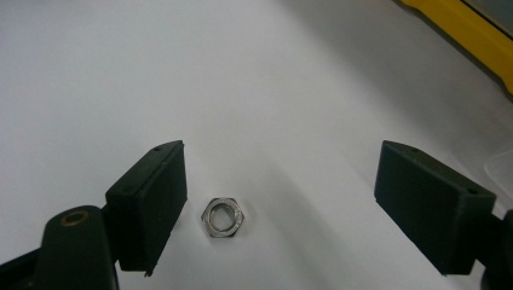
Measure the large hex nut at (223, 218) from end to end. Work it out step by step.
Actual span ≈ 2.3 cm
Opposite edges: (201, 218), (243, 218)
Apparent span = 243 − 201 = 42 px
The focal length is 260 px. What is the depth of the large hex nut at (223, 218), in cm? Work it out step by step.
Distance from the camera = focal length × actual span ÷ apparent span = 260 × 2.3 ÷ 42 = 14.2 cm
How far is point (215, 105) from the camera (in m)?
0.177
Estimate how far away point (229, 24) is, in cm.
20.1
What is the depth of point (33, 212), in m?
0.150
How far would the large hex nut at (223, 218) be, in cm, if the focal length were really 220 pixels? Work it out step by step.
Distance from the camera = focal length × actual span ÷ apparent span = 220 × 2.3 ÷ 42 = 12.0 cm
